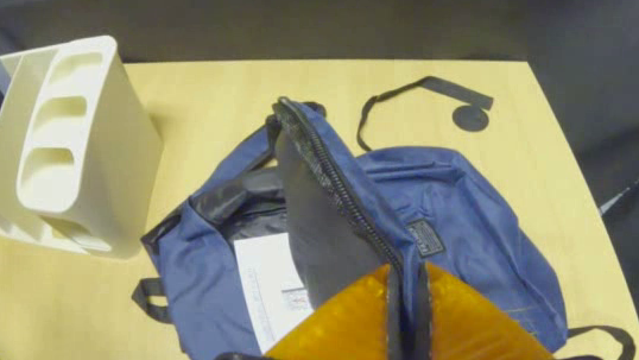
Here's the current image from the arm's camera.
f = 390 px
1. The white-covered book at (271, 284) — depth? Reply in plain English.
Depth: 412 mm.
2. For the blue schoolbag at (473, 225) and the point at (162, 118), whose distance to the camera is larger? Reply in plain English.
The point at (162, 118) is further.
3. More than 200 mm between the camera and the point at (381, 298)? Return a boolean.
False
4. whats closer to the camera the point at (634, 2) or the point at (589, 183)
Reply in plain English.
The point at (634, 2) is closest.
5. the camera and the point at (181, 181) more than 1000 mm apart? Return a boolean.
False
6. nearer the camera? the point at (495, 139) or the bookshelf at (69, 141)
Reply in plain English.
the bookshelf at (69, 141)
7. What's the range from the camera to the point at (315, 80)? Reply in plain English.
It's about 627 mm away.
